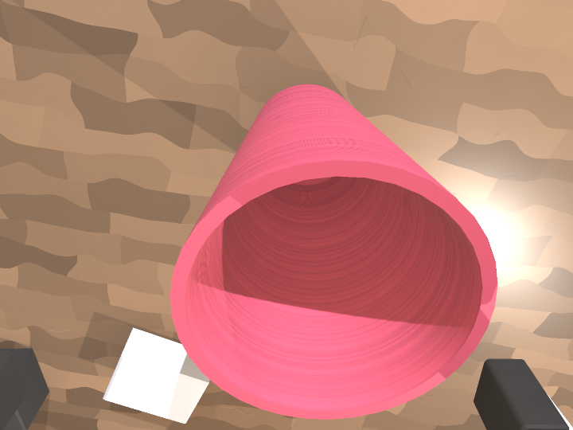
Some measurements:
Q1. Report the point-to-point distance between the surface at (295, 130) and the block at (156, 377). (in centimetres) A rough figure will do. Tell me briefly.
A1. The distance is about 18cm.

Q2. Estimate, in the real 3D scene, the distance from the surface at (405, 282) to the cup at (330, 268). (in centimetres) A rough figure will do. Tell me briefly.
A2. Close to 3cm.

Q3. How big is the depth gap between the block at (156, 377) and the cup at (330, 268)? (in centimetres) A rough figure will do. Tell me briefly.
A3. Around 8cm deeper.

